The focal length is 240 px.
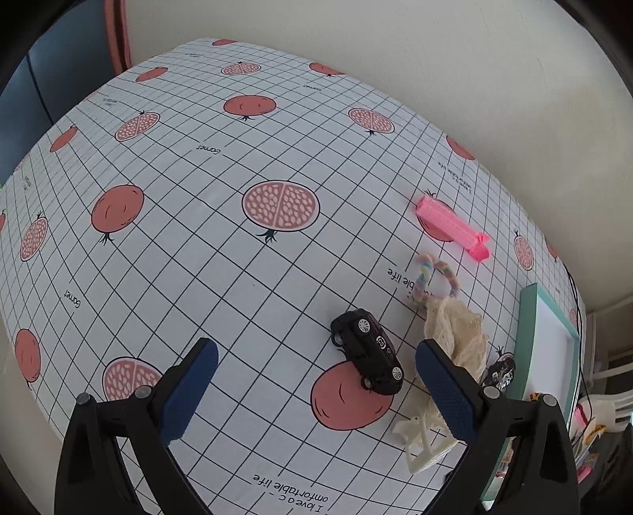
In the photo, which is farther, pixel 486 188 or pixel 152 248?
pixel 486 188

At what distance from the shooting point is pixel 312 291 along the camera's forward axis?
0.650ft

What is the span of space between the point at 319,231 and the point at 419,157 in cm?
20.5

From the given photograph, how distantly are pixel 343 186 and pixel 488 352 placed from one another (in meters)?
0.249

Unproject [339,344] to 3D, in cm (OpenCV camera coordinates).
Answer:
(1.8, 5.6, 18.1)

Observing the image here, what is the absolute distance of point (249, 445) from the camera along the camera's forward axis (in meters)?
0.145

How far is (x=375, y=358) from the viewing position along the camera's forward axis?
0.160 meters

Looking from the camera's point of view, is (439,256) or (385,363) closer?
(385,363)

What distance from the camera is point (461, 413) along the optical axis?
62mm

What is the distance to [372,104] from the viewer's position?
0.323 meters

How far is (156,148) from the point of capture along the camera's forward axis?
21.5cm

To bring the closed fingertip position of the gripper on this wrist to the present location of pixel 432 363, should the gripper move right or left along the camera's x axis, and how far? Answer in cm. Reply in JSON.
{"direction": "right", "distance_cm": 4.9}

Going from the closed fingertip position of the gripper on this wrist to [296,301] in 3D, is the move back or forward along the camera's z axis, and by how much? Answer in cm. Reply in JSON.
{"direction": "forward", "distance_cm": 6.2}

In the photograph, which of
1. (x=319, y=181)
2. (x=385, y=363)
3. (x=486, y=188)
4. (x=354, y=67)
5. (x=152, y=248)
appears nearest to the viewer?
(x=385, y=363)

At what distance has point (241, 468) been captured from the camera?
136mm

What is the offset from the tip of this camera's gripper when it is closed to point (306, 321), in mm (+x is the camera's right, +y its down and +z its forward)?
(-7, 4, 58)

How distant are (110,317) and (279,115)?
300 millimetres

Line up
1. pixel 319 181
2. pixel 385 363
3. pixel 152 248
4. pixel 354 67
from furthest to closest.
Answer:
pixel 354 67
pixel 319 181
pixel 152 248
pixel 385 363

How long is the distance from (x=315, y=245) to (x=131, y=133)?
299 millimetres

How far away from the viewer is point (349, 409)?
170 mm

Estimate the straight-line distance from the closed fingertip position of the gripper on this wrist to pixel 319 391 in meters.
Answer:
0.070

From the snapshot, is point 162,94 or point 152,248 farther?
point 162,94

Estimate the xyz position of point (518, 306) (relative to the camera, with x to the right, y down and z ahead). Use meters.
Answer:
(0.283, 0.048, 0.248)

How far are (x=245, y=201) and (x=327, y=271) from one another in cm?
10.0

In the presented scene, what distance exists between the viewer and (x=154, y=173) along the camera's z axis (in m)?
0.204

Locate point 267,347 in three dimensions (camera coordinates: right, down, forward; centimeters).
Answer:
(-3.7, 5.7, 17.6)

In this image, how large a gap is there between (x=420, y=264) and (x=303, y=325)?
132 millimetres
